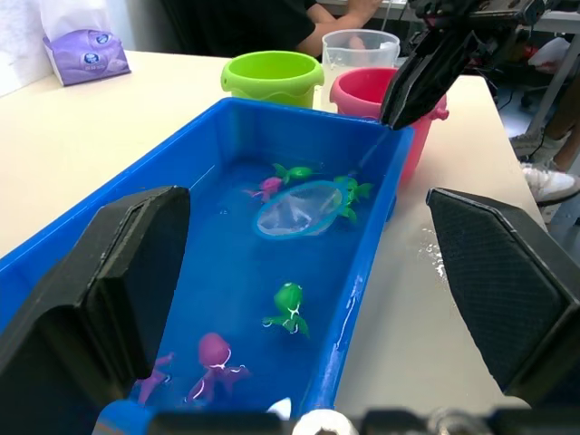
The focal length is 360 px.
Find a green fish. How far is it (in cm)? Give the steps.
Position in the image: (288, 296)
Opposite edges: (285, 328), (297, 284)
Span in the image = √((297 − 285)² + (328 − 284)²) = 46 px
Real span ≈ 3.0 cm
Distance from the camera = focal length × real span / span in the image = 360 × 3.0 / 46 = 23.5 cm
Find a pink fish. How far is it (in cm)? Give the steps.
Position in the image: (270, 185)
Opposite edges: (254, 197), (282, 182)
Span in the image = √((282 − 254)² + (197 − 182)²) = 32 px
Real span ≈ 3.2 cm
Distance from the camera = focal length × real span / span in the image = 360 × 3.2 / 32 = 36.0 cm
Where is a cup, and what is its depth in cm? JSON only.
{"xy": [266, 68], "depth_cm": 45.2}
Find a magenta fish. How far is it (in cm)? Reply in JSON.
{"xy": [214, 349], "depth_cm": 21.6}
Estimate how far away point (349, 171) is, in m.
0.344
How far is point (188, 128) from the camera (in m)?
0.329
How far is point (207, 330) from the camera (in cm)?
23.1
